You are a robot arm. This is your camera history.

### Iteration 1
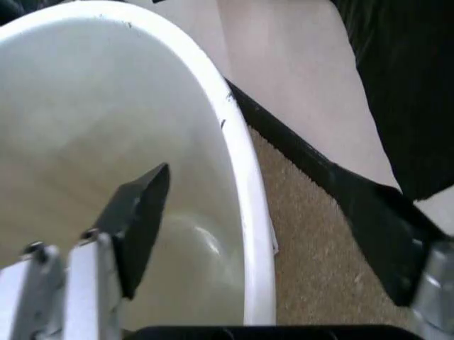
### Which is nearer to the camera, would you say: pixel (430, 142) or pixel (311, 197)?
Pixel (430, 142)

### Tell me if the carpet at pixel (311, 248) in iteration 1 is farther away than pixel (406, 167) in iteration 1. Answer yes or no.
Yes

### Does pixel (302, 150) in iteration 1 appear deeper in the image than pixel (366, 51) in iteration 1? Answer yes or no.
Yes


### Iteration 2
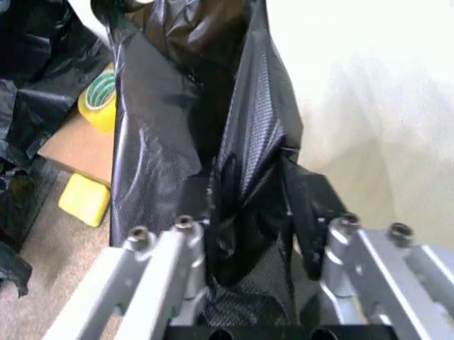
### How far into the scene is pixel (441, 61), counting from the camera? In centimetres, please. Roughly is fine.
18 centimetres

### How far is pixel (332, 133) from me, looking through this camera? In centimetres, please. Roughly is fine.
30 centimetres

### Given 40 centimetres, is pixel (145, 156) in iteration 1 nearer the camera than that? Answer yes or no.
Yes

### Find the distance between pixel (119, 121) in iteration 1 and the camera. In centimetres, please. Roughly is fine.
19 centimetres

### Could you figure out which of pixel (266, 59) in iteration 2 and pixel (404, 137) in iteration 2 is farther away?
Pixel (404, 137) in iteration 2

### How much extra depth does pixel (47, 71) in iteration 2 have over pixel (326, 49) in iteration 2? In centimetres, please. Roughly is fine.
29 centimetres

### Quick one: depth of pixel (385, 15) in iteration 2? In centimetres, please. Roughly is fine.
20 centimetres

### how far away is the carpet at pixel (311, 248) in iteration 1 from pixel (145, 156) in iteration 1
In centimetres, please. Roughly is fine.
26 centimetres

